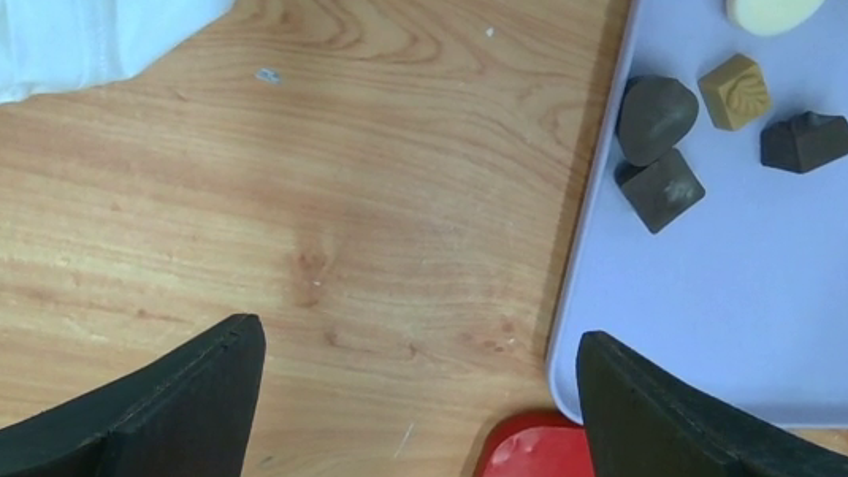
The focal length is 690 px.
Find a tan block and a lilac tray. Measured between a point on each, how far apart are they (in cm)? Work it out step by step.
Tan block: at (733, 87), depth ≈ 26.3 cm
Lilac tray: at (802, 293), depth ≈ 32.6 cm
Difference in the image plane ≈ 10.4 cm
Depth difference = 32.6 − 26.3 = 6.3 cm
Distance = √(difference in the image plane² + depth difference²) = √(10.4² + 6.3²) = 12.2 cm
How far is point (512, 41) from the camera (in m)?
0.257
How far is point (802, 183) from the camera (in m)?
0.302
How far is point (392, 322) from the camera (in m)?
0.295
